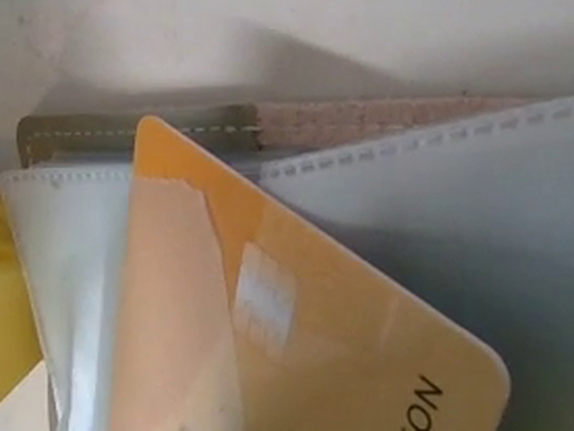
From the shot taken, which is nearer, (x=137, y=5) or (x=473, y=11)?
(x=473, y=11)

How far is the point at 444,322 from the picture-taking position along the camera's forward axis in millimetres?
71

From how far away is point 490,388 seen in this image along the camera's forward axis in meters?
0.069

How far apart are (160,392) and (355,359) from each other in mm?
36

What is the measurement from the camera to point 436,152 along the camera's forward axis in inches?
3.14

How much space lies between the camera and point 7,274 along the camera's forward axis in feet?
0.400

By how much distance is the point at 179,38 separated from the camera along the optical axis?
11.2 centimetres

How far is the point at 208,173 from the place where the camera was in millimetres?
92

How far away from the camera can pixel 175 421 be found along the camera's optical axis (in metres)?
0.104

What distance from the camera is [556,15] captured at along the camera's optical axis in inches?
3.01

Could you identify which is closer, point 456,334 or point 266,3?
point 456,334

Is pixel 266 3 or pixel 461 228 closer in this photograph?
pixel 461 228

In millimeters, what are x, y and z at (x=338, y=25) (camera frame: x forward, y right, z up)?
(94, 6, 21)

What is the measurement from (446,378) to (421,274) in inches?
0.56

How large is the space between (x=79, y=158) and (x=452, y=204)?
0.236 feet

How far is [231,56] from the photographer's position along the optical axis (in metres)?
0.106

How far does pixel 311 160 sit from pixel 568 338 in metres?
0.032

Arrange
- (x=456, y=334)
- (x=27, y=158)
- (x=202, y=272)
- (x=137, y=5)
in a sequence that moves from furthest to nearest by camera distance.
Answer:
(x=27, y=158) → (x=137, y=5) → (x=202, y=272) → (x=456, y=334)

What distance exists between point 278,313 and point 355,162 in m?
0.018

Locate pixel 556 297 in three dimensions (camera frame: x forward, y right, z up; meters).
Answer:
(0.077, 0.025, -0.008)

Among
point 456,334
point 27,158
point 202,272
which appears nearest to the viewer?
point 456,334

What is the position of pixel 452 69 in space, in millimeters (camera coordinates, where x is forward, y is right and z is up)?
(85, 17, 15)

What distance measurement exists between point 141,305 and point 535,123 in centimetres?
5.5
